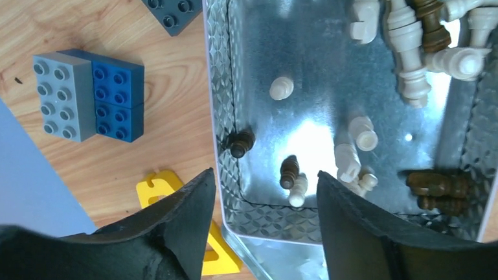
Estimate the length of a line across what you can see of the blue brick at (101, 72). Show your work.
Actual size ≈ 3.6 cm
Endpoints: (95, 99), (106, 56)
Size in pixels = sqrt((106 - 95)^2 + (99 - 56)^2) = 44 px
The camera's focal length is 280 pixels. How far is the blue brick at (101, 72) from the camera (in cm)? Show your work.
Distance from the camera = focal length * actual size / size in pixels = 280 * 3.6 / 44 = 22.9 cm
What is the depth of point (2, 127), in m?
0.278
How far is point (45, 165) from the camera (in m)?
0.296
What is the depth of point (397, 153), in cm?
21.5
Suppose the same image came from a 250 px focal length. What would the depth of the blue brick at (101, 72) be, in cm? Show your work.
Distance from the camera = focal length * actual size / size in pixels = 250 * 3.6 / 44 = 20.5 cm
